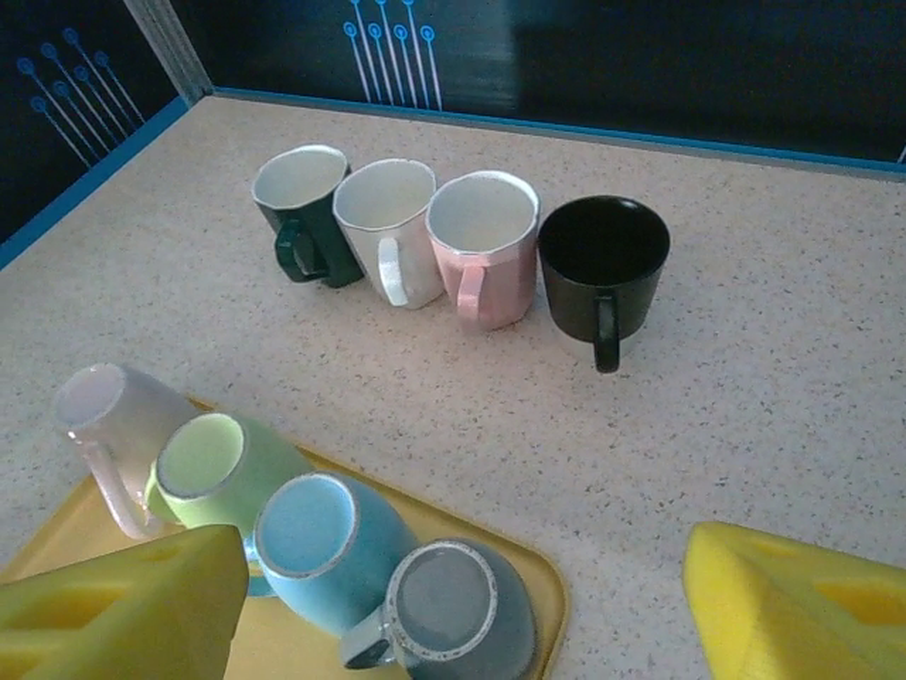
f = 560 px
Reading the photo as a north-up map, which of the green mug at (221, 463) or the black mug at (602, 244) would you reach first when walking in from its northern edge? The black mug
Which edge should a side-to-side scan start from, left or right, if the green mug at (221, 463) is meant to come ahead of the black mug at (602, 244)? Left
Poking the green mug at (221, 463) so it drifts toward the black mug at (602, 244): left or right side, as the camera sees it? Left
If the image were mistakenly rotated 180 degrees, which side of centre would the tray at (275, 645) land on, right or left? Right
